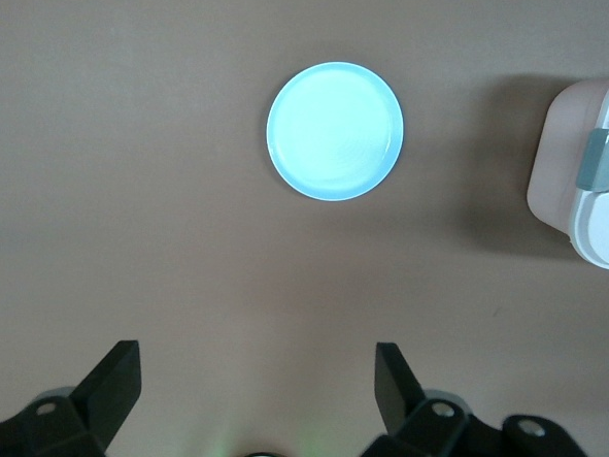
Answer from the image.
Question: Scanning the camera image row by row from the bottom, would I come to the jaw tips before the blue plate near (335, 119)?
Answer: yes

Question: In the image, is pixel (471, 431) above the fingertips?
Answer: no

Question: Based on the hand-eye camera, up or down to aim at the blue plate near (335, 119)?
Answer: up

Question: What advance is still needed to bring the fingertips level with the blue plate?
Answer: 40.6cm

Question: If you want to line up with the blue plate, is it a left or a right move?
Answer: right

